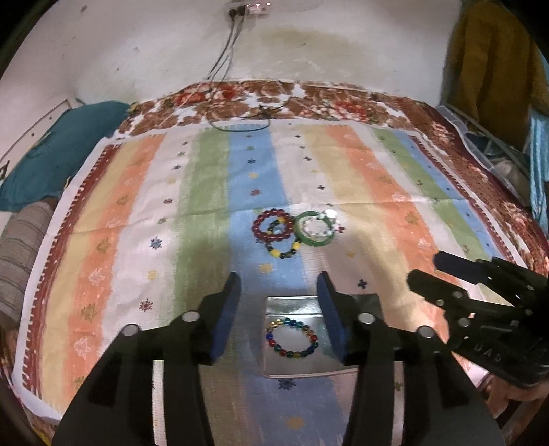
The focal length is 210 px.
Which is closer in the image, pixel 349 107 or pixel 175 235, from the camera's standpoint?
pixel 175 235

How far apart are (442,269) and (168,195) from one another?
0.483 m

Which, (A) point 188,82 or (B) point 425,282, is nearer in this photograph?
(B) point 425,282

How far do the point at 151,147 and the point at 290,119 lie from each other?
481mm

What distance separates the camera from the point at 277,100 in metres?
0.747

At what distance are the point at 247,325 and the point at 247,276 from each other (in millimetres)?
78

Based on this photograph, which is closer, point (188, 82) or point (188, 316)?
point (188, 316)

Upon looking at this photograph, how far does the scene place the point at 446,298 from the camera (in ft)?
0.334

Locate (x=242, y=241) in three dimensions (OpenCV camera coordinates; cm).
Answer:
(-6.1, 2.6, 35.2)

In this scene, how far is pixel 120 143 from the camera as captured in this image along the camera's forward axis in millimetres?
569

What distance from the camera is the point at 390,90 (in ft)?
2.806

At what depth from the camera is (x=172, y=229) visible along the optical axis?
0.355 m

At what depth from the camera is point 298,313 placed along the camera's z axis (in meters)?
0.270

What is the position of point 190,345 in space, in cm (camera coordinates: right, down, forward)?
(-3.2, 4.3, 6.3)

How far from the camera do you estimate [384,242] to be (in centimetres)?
36.3

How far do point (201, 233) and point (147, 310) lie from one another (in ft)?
0.539

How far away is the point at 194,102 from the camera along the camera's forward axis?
0.720 m

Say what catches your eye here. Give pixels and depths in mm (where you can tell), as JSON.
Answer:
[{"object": "shallow shiny tray", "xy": [292, 303], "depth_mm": 244}, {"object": "green bangle", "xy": [315, 242]}, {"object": "dark red bead bracelet", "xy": [272, 226]}, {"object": "striped cloth", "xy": [144, 205], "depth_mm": 389}]
